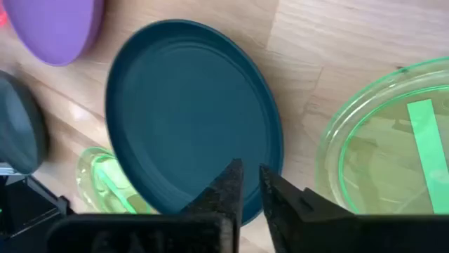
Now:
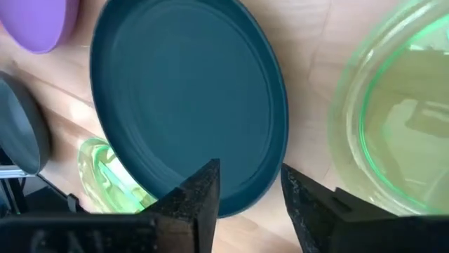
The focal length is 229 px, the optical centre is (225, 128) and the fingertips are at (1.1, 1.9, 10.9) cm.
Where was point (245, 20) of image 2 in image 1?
[249, 68]
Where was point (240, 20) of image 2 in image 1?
[246, 67]
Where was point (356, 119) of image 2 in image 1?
[337, 161]
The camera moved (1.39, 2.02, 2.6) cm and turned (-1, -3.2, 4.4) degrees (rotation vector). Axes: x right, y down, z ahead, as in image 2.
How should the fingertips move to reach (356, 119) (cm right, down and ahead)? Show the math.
Same point in image 1: (337, 161)
Lens distortion: small
Without the rotation = (337, 161) rotated by (1, 3.2, -4.4) degrees = (355, 148)
Shift in y = 148 - 119 = 29 px
Pixels from centre = 148 - 128 = 20 px
Depth = (focal length × move down - pixels from centre × move ahead) / shift = (229 × 2.02 - 20 × 2.6) / 29 = (462.58 - 52) / 29 = 410.58 / 29 = 14.2 cm
Right of the camera = (x - centre x) × depth / focal length = (356 - 225) × 14.2 / 229 = 8.1 cm
Down from the camera = (y - centre y) × depth / focal length = (119 - 128) × 14.2 / 229 = -0.6 cm
From the fingertips = (right, down, depth) - fingertips = (8.1, -0.6, 14.2) - (1.1, 1.9, 10.9) = (7.0, -2.5, 3.3) cm
Would the fingertips close on that exact spot? no
